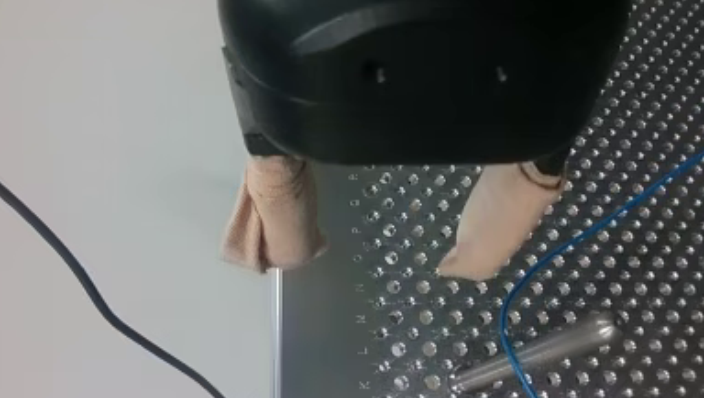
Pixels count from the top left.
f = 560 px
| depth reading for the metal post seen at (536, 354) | 23.8 centimetres |
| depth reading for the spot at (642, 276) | 39.4 centimetres |
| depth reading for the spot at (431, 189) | 39.5 centimetres |
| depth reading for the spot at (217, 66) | 42.1 centimetres |
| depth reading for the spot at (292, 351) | 33.0 centimetres |
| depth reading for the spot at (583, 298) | 37.9 centimetres |
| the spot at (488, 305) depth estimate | 36.5 centimetres |
